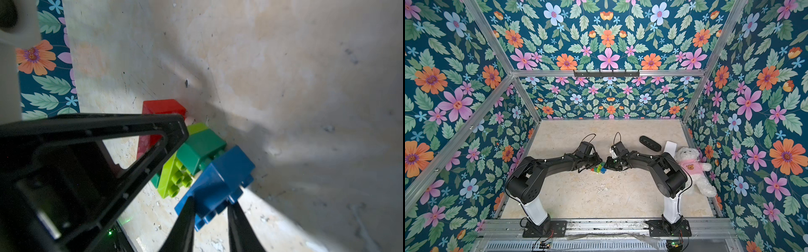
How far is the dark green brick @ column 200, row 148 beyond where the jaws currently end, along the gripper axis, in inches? 0.6
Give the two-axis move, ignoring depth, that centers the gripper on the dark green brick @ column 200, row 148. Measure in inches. left: 0.2 and up: 1.2
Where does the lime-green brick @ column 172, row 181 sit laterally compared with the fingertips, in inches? left: 1.1
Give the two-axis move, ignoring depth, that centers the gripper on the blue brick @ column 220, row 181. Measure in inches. right: 0.3 and up: 1.0
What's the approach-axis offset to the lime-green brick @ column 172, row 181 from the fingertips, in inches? 0.6
